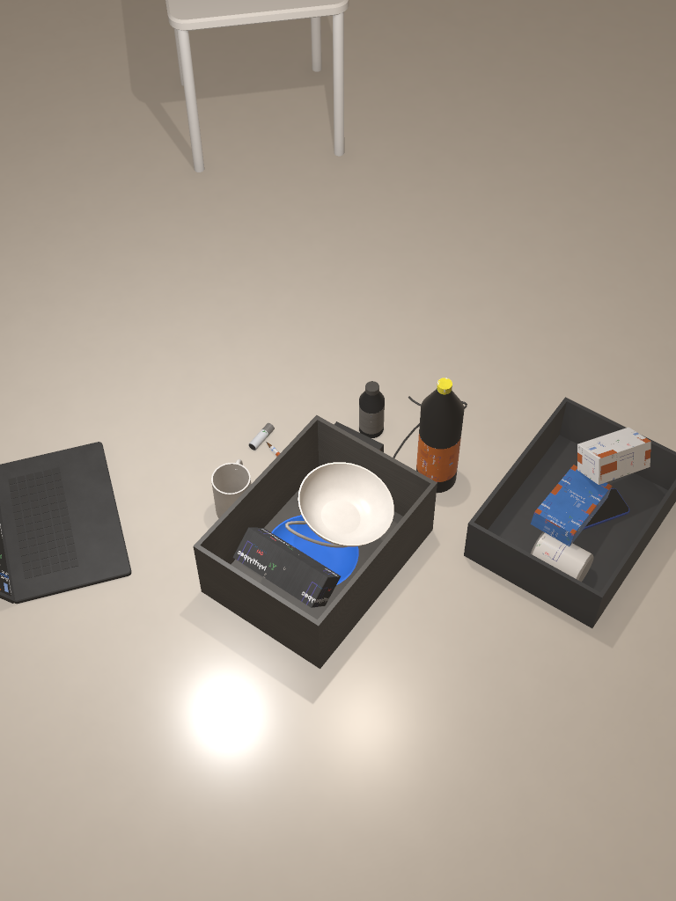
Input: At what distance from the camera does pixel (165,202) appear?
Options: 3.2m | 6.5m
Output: 3.2m
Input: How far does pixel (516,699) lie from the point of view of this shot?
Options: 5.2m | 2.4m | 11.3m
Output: 2.4m
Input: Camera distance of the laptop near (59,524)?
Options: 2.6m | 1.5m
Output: 2.6m
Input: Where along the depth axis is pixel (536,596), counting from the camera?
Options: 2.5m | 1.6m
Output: 2.5m
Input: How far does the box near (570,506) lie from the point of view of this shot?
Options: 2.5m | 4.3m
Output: 2.5m
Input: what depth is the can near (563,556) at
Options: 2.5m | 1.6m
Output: 2.5m
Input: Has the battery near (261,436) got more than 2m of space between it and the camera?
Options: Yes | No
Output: Yes
